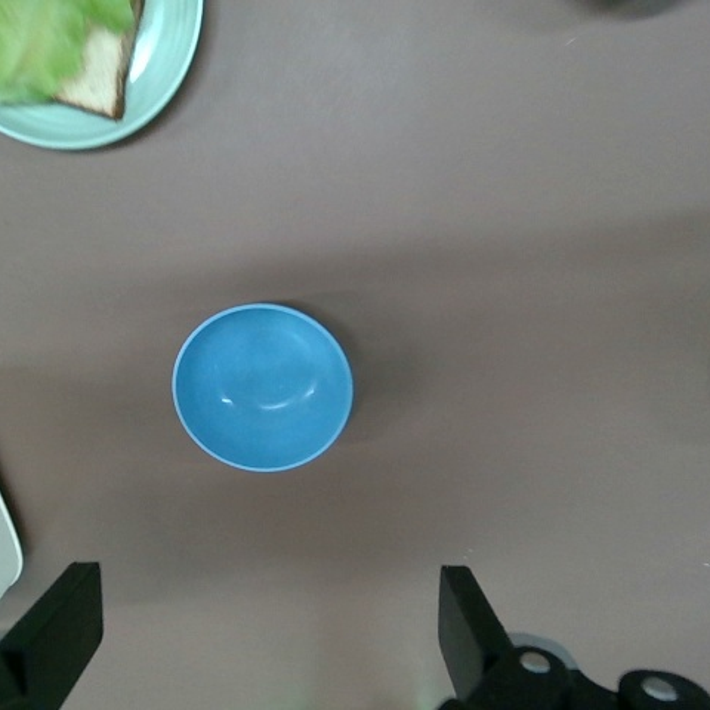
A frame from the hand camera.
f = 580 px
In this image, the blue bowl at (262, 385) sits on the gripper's left.
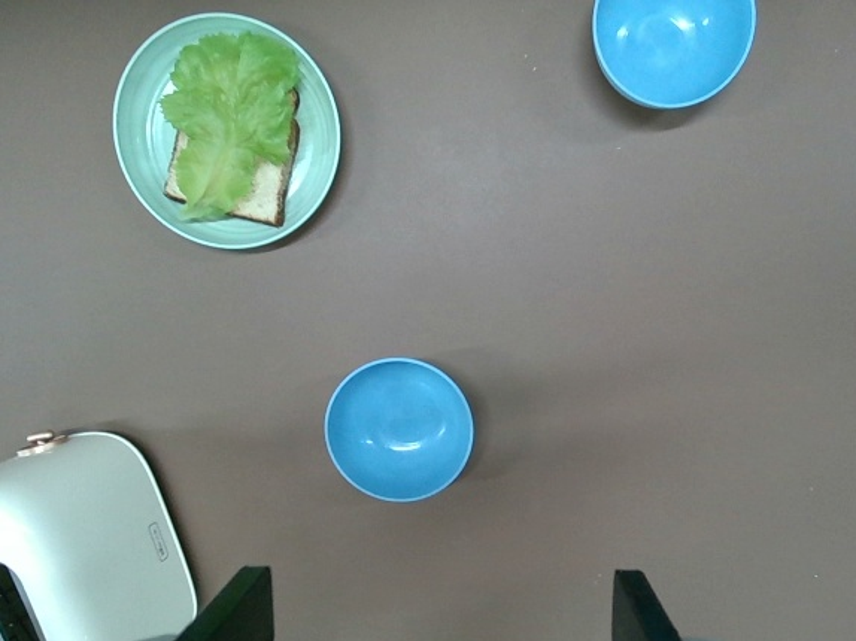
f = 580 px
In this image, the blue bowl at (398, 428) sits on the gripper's left.
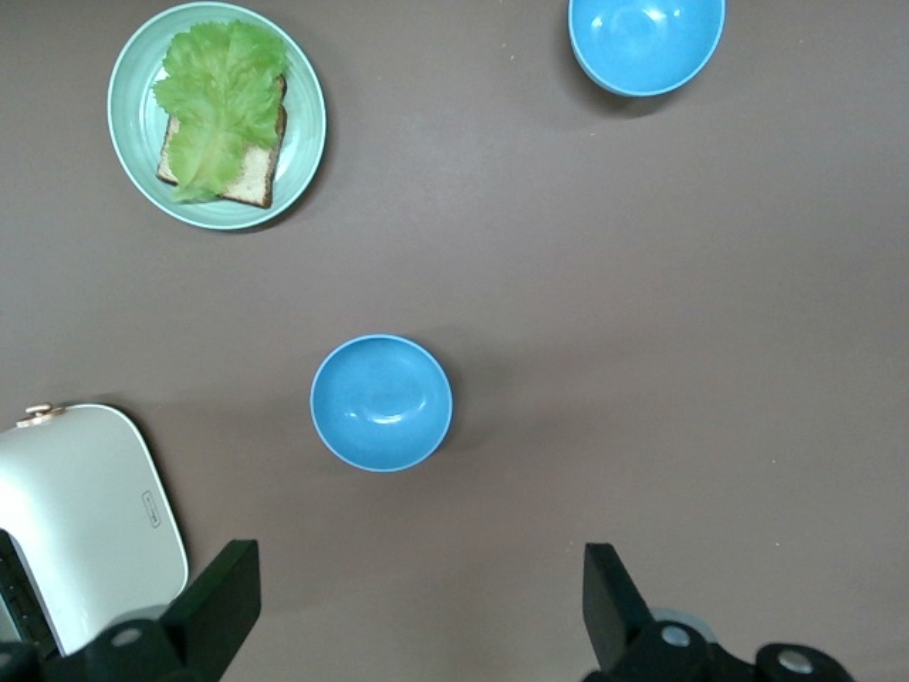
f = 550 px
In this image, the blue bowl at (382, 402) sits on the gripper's left.
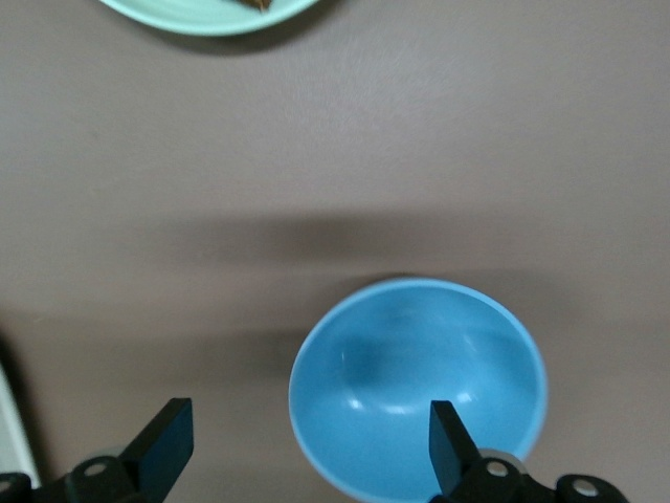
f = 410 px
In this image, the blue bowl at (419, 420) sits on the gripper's right.
